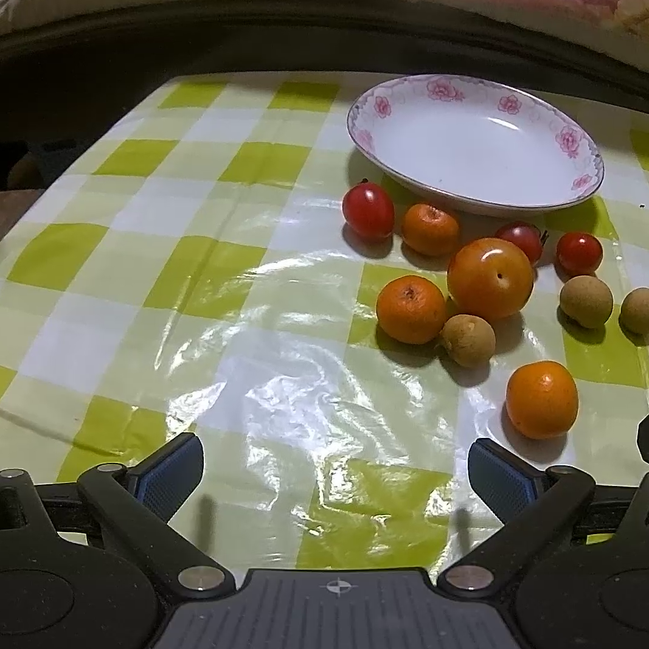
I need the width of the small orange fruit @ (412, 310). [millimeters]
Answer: My estimate is 33 mm.
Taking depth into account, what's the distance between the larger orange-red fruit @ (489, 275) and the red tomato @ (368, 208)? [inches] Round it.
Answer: It comes to 3 in.
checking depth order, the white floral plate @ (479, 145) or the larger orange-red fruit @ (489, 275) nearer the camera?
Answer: the larger orange-red fruit
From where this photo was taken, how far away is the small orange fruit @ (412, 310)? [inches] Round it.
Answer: Roughly 8 in.
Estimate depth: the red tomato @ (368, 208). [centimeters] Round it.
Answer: Maybe 25 cm.
